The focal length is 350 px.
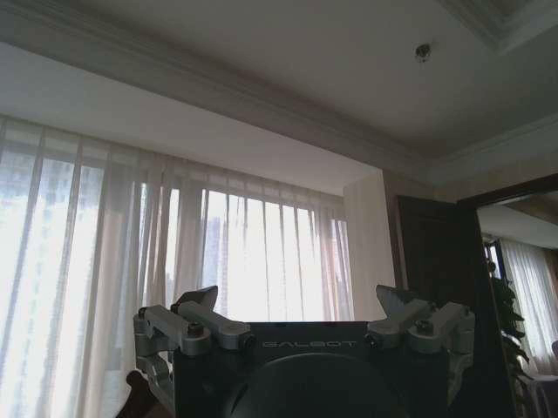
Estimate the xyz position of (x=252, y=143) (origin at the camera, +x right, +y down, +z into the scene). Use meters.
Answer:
(-0.180, -0.443, 2.170)

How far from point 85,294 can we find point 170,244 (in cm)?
60.8

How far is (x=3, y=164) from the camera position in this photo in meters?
1.945

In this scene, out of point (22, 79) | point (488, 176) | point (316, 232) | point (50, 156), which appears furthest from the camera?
point (316, 232)

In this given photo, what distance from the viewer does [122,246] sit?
7.270 ft

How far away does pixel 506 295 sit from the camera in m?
2.882

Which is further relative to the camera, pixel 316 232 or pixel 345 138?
pixel 316 232

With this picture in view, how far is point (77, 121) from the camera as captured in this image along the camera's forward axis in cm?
194.1

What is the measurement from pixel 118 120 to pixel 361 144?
5.217 feet

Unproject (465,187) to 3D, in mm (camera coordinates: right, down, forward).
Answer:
(1504, -210, 2793)

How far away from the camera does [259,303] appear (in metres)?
2.723

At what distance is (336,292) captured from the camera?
3.242 m

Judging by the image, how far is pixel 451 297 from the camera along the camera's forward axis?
7.777 feet

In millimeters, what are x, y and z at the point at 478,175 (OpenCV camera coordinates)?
(1569, -301, 2718)

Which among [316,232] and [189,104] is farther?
[316,232]

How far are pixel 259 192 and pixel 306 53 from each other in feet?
4.787

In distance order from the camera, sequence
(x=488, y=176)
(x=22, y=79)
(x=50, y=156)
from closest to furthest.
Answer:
(x=22, y=79), (x=50, y=156), (x=488, y=176)

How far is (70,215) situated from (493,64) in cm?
258.9

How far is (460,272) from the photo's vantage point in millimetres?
2513

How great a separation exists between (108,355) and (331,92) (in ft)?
6.741

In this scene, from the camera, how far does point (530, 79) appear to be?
198.3 cm

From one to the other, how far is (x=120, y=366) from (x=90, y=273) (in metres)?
0.591

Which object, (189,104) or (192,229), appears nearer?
(189,104)
